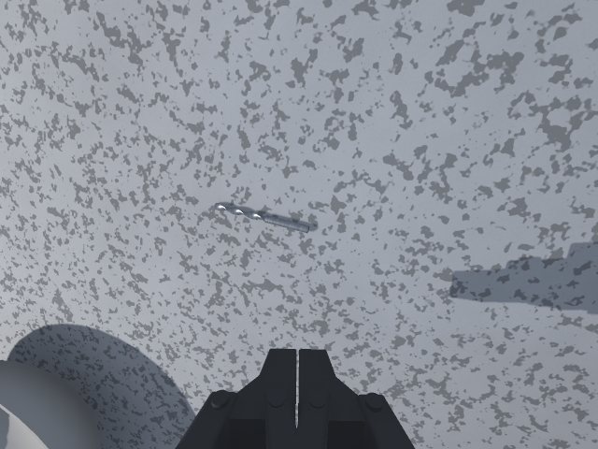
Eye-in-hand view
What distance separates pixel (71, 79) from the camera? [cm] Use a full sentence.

The estimated depth of pixel (71, 79) from the camera is 14.0 centimeters.

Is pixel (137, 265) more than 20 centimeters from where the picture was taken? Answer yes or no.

No.

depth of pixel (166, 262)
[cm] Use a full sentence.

The z-distance from the camera to pixel (166, 262) is 15.8 centimeters.

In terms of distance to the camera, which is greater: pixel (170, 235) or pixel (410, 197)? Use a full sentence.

Of pixel (170, 235) and pixel (410, 197), the more distant from the viewpoint is pixel (170, 235).

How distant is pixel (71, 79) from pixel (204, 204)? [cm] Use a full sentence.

A straight line from pixel (204, 204) to pixel (71, 79) would be 9.7 centimeters long.

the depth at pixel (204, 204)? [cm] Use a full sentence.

The depth of pixel (204, 204) is 14.3 centimeters.

